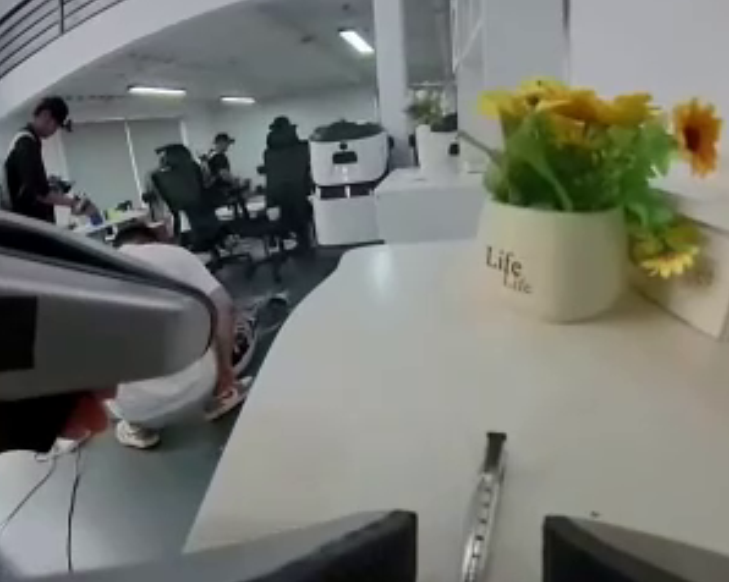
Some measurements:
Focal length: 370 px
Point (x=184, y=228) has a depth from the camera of 305.8 cm.
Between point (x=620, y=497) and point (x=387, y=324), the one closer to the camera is point (x=620, y=497).
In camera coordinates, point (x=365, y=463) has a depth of 15.2 cm.
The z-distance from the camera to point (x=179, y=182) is 281.1 cm.
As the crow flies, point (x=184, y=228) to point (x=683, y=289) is 335.7 cm.
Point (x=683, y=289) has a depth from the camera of 19.5 cm.
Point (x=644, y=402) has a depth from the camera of 14.1 cm.
